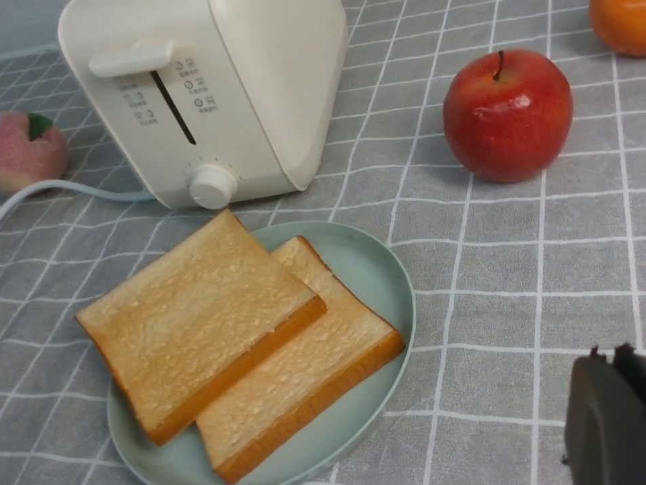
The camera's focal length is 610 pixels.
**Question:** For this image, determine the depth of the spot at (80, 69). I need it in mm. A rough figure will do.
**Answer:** 399

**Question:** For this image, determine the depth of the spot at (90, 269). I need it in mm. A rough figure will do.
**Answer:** 496

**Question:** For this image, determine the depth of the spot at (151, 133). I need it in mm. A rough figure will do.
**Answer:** 421

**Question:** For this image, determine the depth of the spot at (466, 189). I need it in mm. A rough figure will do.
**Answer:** 413

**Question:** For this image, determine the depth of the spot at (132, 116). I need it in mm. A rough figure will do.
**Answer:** 415

